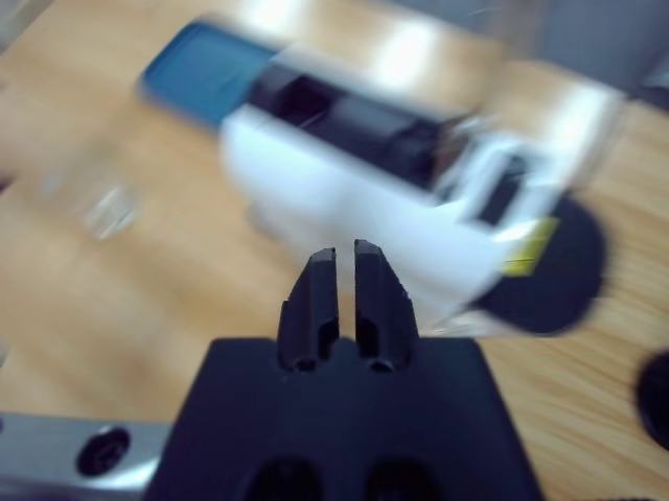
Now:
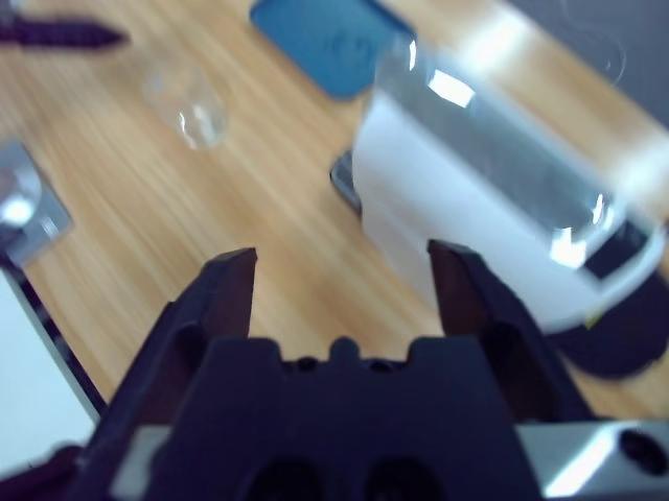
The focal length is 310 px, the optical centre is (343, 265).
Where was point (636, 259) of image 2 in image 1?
[521, 193]
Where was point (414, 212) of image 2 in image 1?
[307, 223]
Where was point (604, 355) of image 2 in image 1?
[550, 303]
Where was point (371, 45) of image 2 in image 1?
hidden
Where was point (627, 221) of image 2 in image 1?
[503, 157]
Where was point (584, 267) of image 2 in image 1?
[476, 218]
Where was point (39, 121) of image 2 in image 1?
out of view
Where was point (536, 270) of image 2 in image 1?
[434, 239]
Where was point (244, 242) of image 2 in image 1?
[177, 313]
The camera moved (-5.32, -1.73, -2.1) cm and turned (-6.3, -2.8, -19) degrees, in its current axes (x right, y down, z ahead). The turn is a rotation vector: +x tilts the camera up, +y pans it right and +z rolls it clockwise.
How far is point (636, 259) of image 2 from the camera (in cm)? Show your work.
In image 1: (521, 193)
Lens distortion: small
With the camera's turn undone = (521, 193) rotated by (6.3, 2.8, 19) degrees = (566, 223)
Disparity in x = 566 − 636 = -70 px
Pixels from centre = 566 − 343 = 223 px
Depth = (focal length × move right − pixels from centre × move ahead) / disparity = (310 × (-5.32) − 223 × (-2.1)) / (-70) = (-1649.2 − (-468.3)) / (-70) = -1180.9 / (-70) = 16.9 cm
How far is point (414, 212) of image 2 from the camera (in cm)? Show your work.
In image 1: (307, 223)
Lens distortion: small
With the camera's turn undone = (307, 223) rotated by (6.3, 2.8, 19) degrees = (343, 181)
Disparity in x = 343 − 414 = -71 px
Pixels from centre = 343 − 343 = 0 px
Depth = (focal length × move right − pixels from centre × move ahead) / disparity = (310 × (-5.32) − 0 × (-2.1)) / (-71) = (-1649.2 − 0) / (-71) = -1649.2 / (-71) = 23.2 cm
